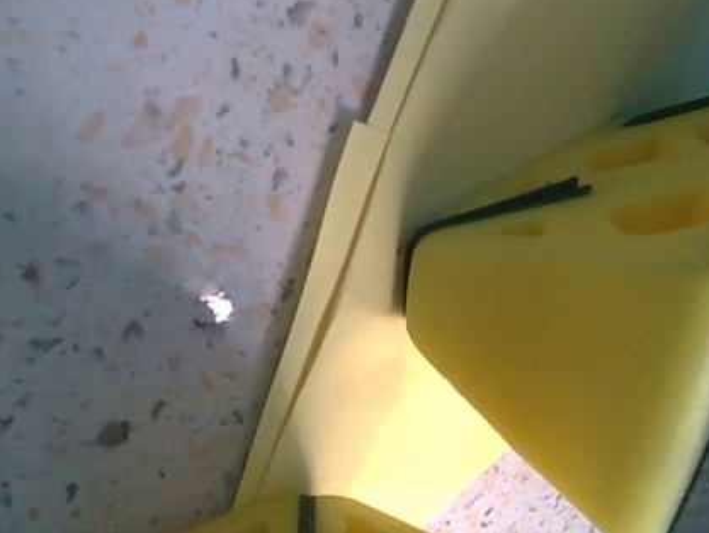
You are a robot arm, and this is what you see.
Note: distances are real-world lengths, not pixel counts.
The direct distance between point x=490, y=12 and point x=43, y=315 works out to 6.2 cm.
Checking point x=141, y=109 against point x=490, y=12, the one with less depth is point x=141, y=109.
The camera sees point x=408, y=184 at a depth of 8.4 cm.
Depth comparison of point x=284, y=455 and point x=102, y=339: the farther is point x=284, y=455.
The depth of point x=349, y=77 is 7.4 cm.
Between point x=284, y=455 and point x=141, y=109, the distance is 4.8 cm.
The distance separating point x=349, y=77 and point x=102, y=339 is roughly 3.9 cm.
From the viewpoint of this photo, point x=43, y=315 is 6.0 cm away.
